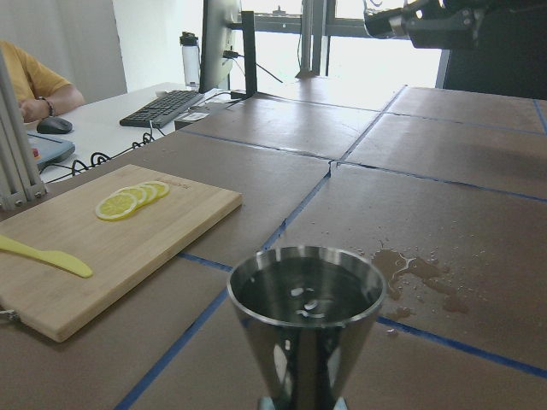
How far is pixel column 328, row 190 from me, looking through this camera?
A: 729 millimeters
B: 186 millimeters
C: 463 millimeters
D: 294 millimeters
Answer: A
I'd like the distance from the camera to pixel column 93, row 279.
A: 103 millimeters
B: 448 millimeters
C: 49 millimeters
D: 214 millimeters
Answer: B
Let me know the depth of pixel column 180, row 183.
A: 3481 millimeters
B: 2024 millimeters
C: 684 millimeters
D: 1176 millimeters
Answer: C
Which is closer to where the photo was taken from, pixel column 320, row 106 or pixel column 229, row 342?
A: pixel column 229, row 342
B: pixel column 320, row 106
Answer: A
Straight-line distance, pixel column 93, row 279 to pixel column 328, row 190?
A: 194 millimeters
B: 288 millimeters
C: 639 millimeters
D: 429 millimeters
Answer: D
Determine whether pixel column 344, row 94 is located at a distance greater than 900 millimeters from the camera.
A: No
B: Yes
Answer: B
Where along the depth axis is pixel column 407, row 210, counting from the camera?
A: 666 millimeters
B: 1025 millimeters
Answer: A
